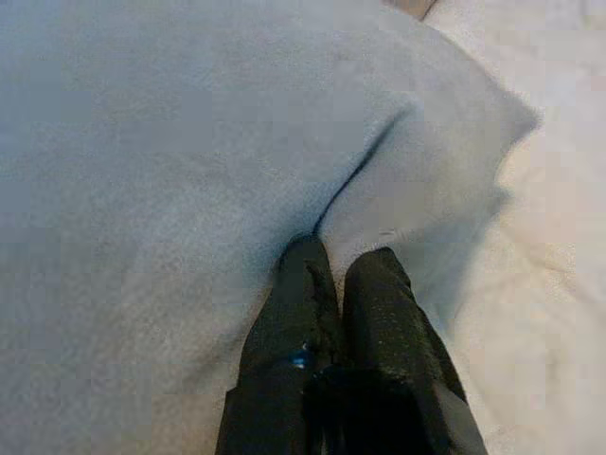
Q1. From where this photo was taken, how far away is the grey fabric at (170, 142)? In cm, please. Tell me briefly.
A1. Its depth is about 9.5 cm.

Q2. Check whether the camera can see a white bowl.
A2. no

